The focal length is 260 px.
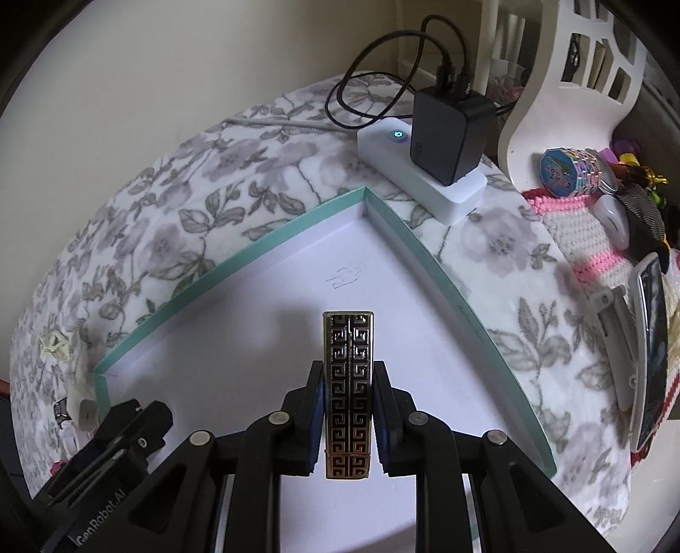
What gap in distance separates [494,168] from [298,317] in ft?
0.76

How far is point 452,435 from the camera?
0.215 ft

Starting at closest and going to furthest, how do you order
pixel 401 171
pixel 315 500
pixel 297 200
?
pixel 315 500, pixel 401 171, pixel 297 200

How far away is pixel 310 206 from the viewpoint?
0.21m

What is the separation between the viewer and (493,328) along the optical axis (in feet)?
0.52

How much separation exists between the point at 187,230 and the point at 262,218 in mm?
86

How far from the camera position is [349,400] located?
10.3cm

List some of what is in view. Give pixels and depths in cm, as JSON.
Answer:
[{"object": "white power strip", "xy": [425, 175], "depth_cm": 17.4}, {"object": "black adapter", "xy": [449, 136], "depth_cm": 12.8}]

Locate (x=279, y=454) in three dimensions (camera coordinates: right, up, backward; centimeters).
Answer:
(-1.9, -4.5, -6.4)

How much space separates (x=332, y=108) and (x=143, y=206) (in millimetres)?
279

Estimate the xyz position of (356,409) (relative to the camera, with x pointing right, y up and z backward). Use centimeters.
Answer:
(0.5, -4.6, -10.2)

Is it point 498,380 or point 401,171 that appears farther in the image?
point 401,171

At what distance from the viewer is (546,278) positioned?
0.536ft

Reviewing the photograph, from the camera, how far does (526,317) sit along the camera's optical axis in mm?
156

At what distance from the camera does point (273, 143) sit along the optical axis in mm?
249

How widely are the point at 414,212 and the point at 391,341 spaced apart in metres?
0.10

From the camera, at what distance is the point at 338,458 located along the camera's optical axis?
0.10 m
